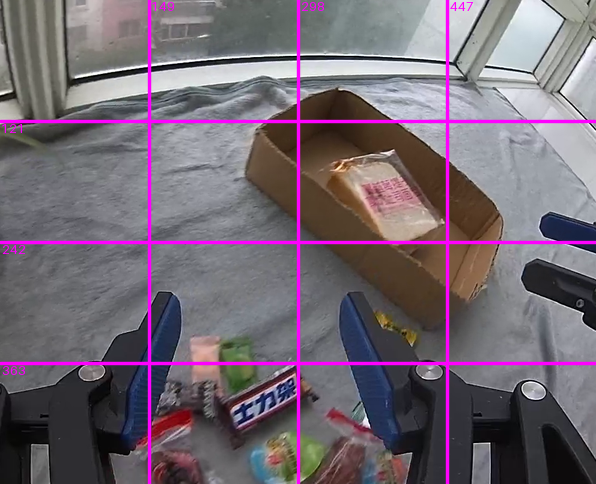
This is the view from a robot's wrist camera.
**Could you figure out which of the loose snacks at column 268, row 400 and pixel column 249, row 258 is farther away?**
pixel column 249, row 258

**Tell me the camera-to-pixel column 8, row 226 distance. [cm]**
25.8

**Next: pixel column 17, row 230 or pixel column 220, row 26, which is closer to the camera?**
pixel column 17, row 230

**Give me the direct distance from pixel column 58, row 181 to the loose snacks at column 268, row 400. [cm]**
27.8

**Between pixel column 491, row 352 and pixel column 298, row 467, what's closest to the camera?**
pixel column 298, row 467

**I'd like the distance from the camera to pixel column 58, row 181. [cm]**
30.2

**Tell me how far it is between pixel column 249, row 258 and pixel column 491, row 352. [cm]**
27.7

